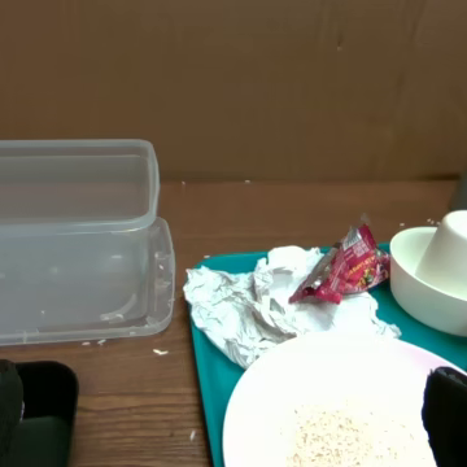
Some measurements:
Question: Picture the camera frozen in place: which way must the whitish bowl at [458, 315] move to reach the horizontal centre of the image?
Answer: left

Question: Which way — left or right — should the gripper slide to avoid the teal tray at [458, 349]?
Answer: left

